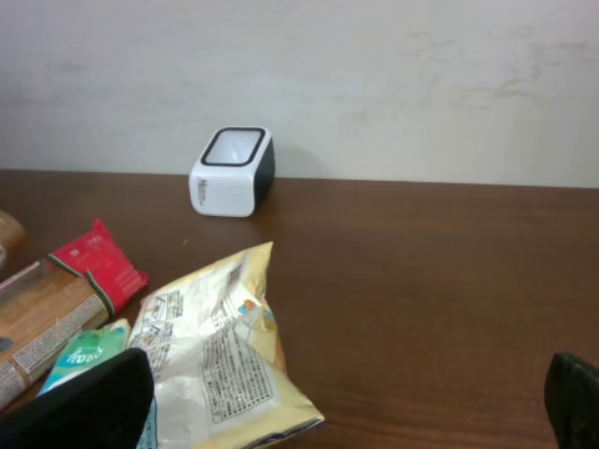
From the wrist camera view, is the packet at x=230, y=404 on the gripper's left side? yes
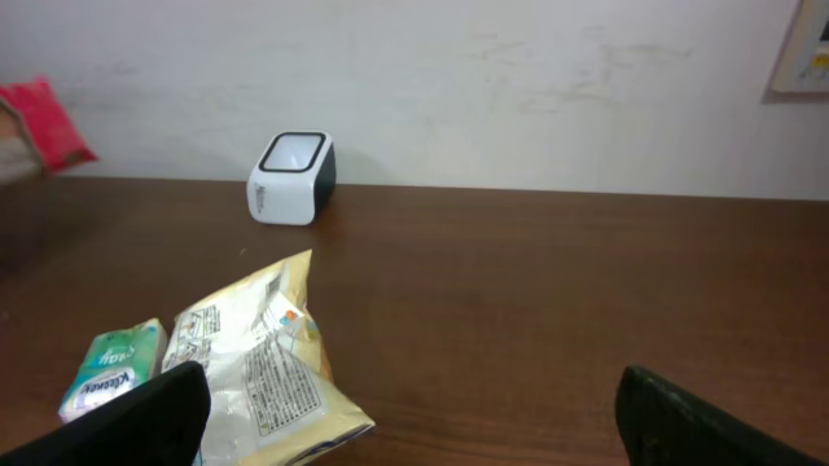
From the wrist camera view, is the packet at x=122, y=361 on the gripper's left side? yes
